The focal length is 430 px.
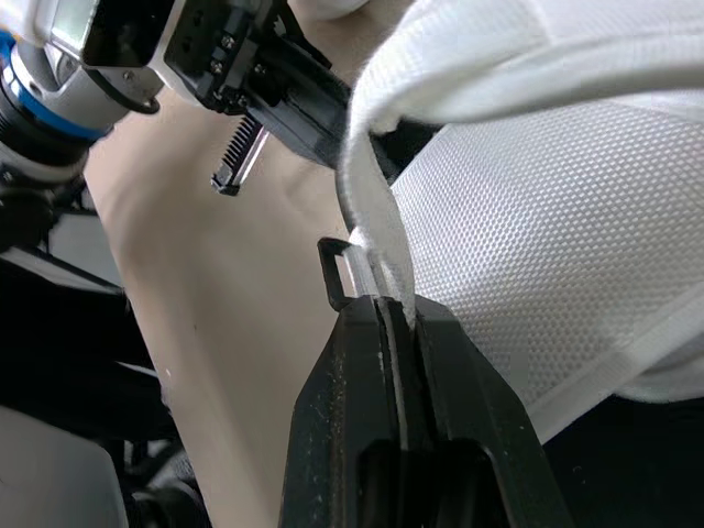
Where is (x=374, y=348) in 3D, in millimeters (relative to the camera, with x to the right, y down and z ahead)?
(4, 13, 67)

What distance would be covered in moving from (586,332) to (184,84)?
157 mm

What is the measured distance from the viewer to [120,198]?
0.35 meters

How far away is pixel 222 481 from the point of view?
210 millimetres

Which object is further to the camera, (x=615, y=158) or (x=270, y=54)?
(x=270, y=54)

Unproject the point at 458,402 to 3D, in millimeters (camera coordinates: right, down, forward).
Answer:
(15, 19, 61)

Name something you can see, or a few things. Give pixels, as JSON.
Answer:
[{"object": "white strap", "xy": [369, 226]}]

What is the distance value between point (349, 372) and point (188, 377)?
0.21 metres

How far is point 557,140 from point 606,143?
0.038 ft

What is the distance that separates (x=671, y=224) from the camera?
80 millimetres

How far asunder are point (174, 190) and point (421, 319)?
0.28 meters

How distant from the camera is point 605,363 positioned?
82mm

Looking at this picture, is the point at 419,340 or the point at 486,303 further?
the point at 486,303

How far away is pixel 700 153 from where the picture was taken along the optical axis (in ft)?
0.26

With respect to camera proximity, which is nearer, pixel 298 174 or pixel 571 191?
pixel 571 191

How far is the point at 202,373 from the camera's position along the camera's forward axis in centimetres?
23.9

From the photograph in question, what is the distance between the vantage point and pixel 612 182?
0.09 metres

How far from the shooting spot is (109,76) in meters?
0.22
